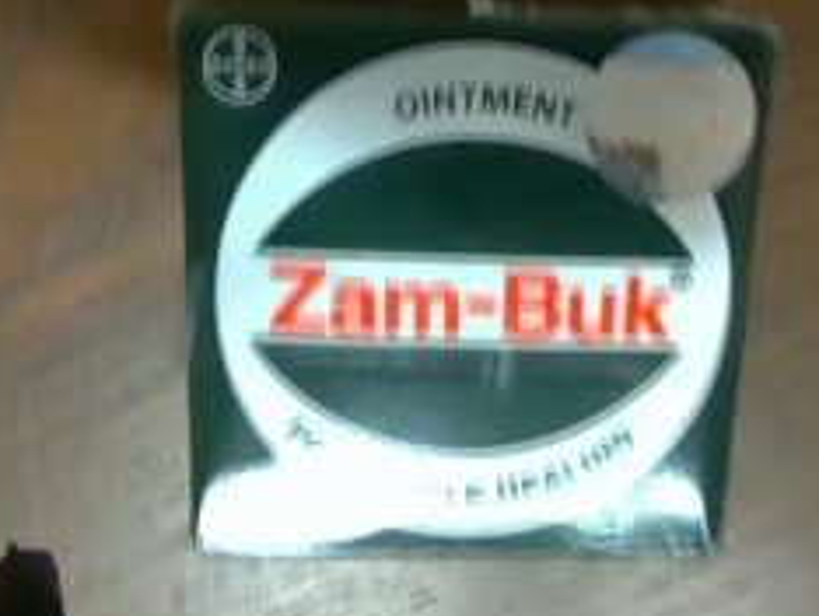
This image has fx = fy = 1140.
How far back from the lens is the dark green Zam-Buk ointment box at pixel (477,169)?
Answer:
11.9 centimeters.
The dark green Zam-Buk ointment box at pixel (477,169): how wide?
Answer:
5.9 centimeters.
